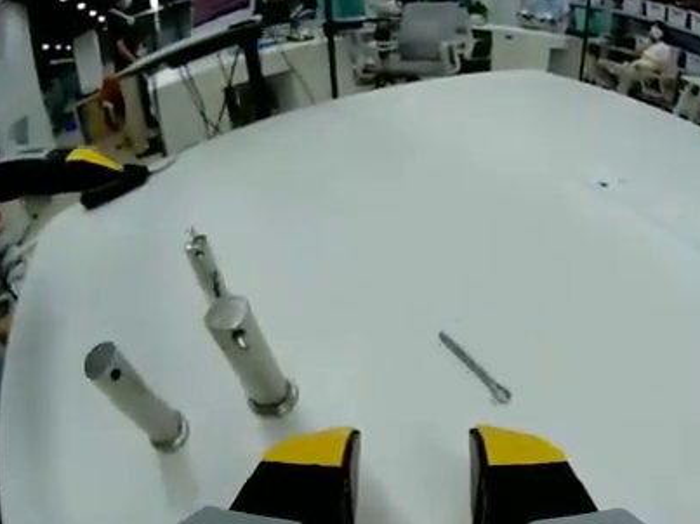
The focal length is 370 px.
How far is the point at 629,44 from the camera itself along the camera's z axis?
310.2cm

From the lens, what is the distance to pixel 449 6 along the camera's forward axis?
2332 millimetres

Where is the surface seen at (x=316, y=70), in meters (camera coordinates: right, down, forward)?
(-0.218, -1.090, 1.902)

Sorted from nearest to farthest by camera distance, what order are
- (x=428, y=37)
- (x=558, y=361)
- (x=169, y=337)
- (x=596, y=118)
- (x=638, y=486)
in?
(x=638, y=486)
(x=558, y=361)
(x=169, y=337)
(x=596, y=118)
(x=428, y=37)

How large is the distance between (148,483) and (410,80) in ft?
8.816

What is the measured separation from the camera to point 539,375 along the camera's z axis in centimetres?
16.2

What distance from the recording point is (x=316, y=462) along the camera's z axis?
8.6cm

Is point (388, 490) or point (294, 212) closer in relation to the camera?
point (388, 490)

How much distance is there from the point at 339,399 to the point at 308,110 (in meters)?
0.534

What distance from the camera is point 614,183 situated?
12.12 inches

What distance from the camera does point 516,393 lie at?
0.518ft

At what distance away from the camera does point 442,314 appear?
0.206m

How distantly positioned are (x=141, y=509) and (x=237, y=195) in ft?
0.975

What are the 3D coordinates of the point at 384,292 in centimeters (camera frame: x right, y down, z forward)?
(2.1, 1.9, 22.6)

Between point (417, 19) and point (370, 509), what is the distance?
298.2 centimetres

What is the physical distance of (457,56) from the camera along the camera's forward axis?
7.457 ft

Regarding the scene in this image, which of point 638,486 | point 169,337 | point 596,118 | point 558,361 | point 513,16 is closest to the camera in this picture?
point 638,486

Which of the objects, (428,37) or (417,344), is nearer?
(417,344)

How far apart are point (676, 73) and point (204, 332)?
4.522m

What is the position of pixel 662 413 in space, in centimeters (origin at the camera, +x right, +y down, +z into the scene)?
(15.6, 7.9, 12.5)

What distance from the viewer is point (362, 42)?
7.930 ft

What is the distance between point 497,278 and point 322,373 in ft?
0.410
